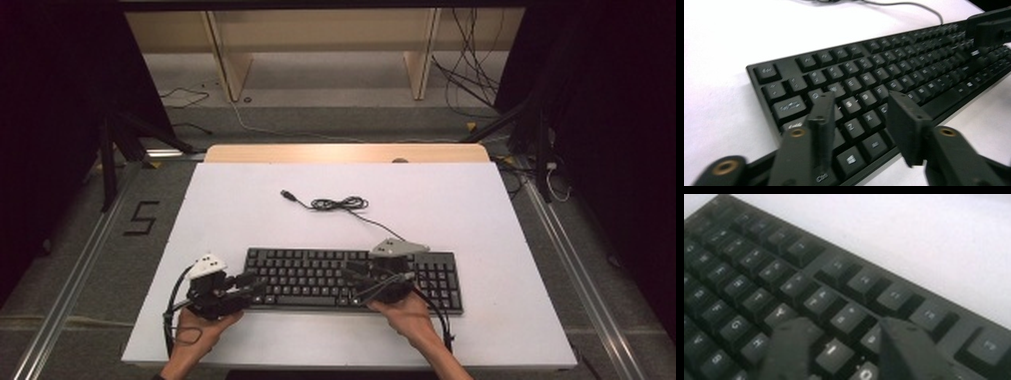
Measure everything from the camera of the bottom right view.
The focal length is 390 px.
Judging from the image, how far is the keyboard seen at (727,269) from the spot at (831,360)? 9.5 cm.
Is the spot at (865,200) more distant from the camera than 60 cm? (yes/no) No.
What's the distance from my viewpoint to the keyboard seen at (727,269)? 22.4 cm.
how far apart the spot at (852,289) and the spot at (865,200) 9.9 cm.
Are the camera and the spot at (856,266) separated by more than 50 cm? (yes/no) No.
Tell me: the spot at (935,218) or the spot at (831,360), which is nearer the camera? The spot at (831,360).
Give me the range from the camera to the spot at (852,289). 19.5 cm.
